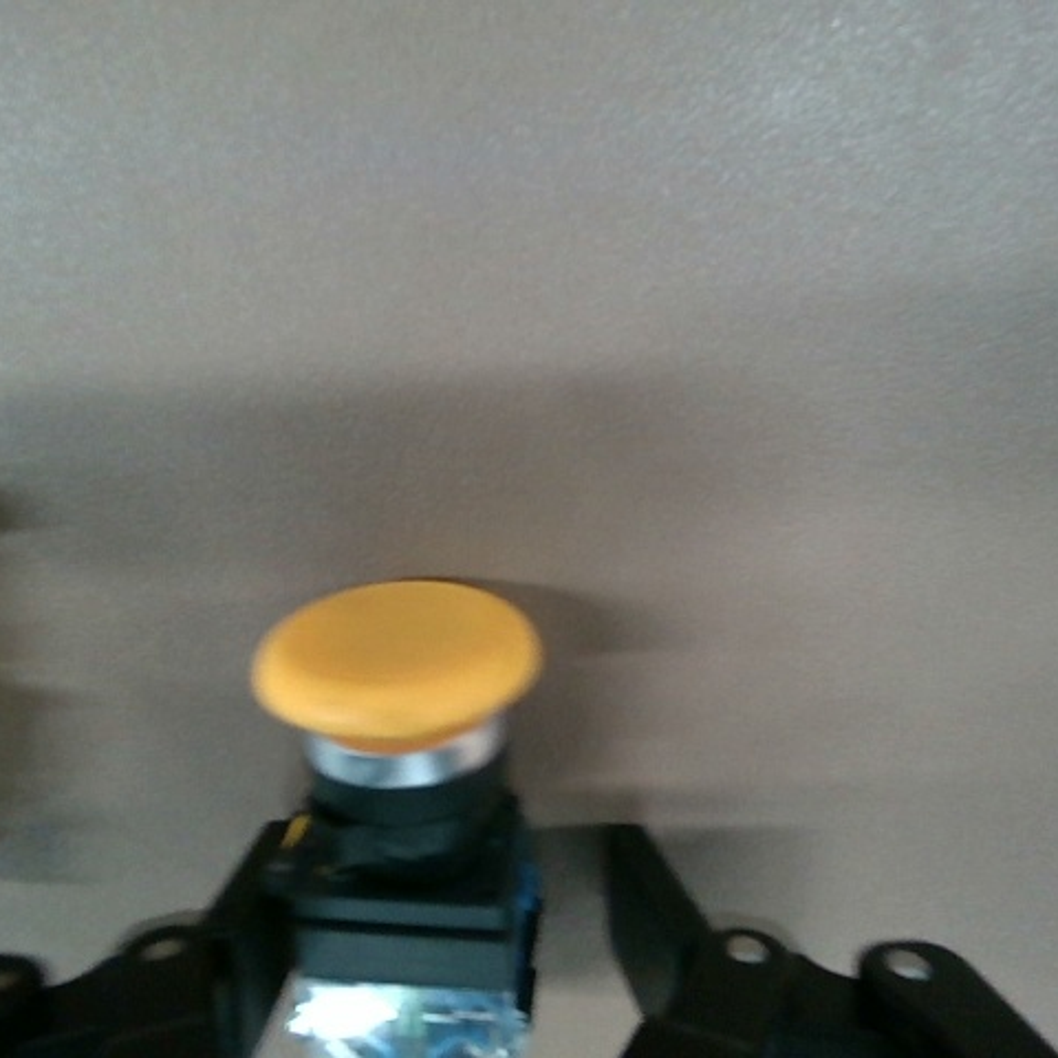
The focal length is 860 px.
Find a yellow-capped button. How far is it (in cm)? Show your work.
Location: (397, 666)
Opposite edges: (255, 687), (541, 646)
Size in pixels = sqrt((541 - 255)**2 + (687 - 646)**2) = 289 px
Real size ~ 4.0 cm
Depth = focal length * real size / size in pixels = 860 * 4.0 / 289 = 11.9 cm
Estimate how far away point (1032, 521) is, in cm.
12.6
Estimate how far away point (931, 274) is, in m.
0.117
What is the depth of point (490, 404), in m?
0.128
